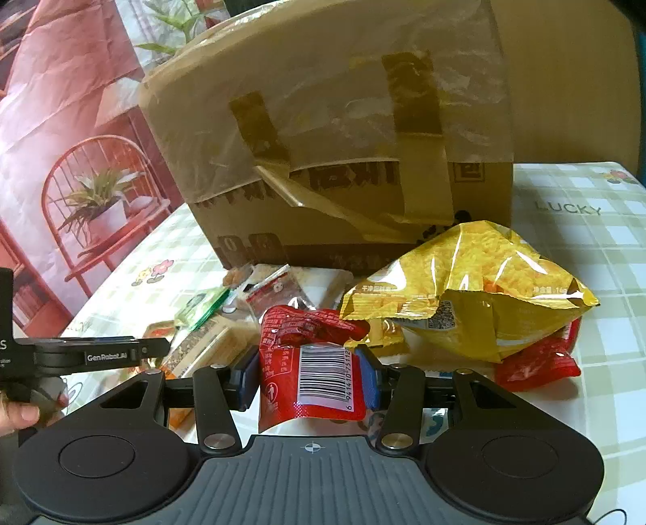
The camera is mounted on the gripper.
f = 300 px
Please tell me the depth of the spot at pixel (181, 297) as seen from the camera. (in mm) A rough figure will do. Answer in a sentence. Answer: The z-distance from the camera to the spot at pixel (181, 297) is 341 mm.
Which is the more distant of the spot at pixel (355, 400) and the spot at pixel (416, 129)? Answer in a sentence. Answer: As for the spot at pixel (355, 400) and the spot at pixel (416, 129), the farther away is the spot at pixel (416, 129).
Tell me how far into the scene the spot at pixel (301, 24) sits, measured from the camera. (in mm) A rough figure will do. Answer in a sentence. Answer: The z-distance from the camera to the spot at pixel (301, 24) is 133 mm.
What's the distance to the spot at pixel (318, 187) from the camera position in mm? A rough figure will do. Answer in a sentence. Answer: From where the picture was taken, the spot at pixel (318, 187) is about 217 mm away.
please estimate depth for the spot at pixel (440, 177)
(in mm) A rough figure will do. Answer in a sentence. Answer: The camera sees the spot at pixel (440, 177) at a depth of 172 mm.
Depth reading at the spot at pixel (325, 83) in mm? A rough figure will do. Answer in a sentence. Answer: The z-distance from the camera to the spot at pixel (325, 83) is 159 mm.
